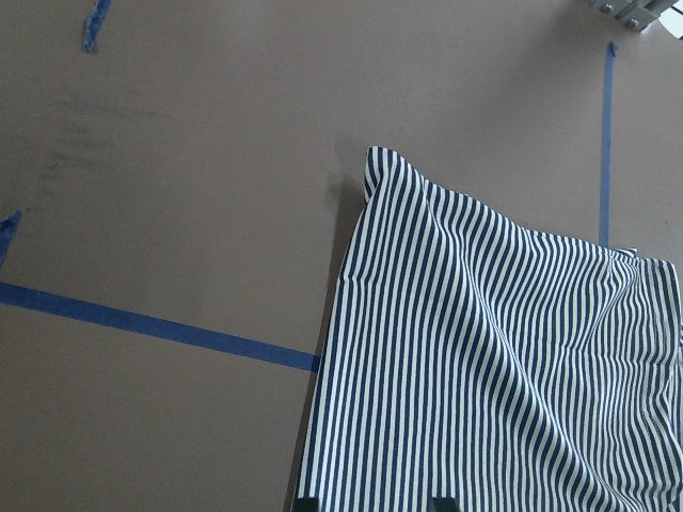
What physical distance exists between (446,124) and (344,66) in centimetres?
8.7

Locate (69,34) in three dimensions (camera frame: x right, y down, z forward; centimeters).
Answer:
(-15.8, -13.1, 28.8)

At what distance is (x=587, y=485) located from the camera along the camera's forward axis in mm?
331

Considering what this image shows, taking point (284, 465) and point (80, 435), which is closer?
point (80, 435)

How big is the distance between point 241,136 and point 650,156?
367mm

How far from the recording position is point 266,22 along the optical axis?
0.337 meters

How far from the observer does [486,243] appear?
1.129 feet

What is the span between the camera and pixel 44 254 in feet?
0.845

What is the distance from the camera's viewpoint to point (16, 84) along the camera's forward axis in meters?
0.271

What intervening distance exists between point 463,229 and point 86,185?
0.233 meters

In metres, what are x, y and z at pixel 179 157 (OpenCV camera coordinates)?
(-0.096, -0.060, 0.295)

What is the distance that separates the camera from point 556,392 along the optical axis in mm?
349

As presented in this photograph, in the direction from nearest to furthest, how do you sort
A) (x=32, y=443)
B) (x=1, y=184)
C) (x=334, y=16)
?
(x=32, y=443) → (x=1, y=184) → (x=334, y=16)

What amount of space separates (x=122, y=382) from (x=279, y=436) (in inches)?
3.51

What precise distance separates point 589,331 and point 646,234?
0.119 m

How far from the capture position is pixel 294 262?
305 millimetres

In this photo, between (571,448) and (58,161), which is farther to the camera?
(571,448)

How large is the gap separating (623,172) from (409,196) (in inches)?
9.06

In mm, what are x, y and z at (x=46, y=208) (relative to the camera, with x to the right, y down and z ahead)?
(-157, -27, 263)

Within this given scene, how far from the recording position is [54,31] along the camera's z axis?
0.285 meters

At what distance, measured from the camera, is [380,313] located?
315 mm

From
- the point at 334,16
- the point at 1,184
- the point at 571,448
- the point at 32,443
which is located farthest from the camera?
the point at 334,16

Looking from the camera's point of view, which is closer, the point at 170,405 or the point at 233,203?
the point at 170,405
